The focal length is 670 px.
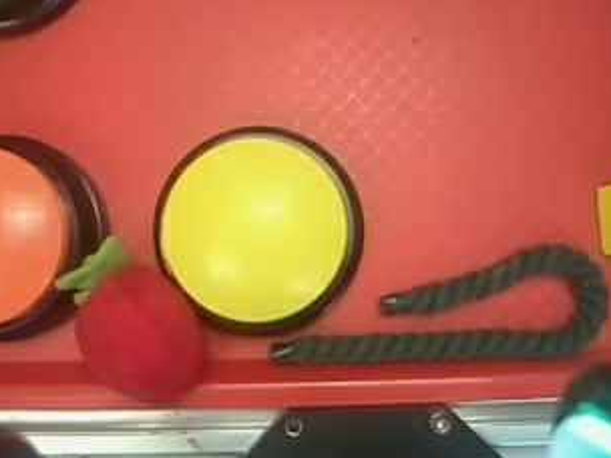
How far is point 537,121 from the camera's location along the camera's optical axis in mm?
292

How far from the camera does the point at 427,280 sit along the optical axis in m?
0.29

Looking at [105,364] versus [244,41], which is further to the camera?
[244,41]

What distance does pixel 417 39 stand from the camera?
0.29 meters

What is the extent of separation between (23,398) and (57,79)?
0.14 m

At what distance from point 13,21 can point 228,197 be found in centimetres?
12.9

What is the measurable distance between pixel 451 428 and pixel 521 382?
0.119 ft

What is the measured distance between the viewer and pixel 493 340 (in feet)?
0.92

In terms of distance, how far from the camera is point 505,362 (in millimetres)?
279

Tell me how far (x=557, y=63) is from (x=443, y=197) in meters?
0.08

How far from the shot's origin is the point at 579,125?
0.29 metres

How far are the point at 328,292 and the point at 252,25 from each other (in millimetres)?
125

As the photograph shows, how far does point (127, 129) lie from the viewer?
11.50 inches

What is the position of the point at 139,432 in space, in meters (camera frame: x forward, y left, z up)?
(0.280, 0.071, -0.087)

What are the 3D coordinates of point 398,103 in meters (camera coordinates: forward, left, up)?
(0.293, -0.041, 0.055)

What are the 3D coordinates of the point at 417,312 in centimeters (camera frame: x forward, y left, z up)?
(28.4, -4.8, -3.6)

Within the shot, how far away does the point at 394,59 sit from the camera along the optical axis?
0.964 ft

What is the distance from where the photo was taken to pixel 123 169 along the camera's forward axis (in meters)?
0.29

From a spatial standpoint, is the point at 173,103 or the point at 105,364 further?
the point at 173,103

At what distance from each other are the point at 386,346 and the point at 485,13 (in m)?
0.15

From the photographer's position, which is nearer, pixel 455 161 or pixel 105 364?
pixel 105 364
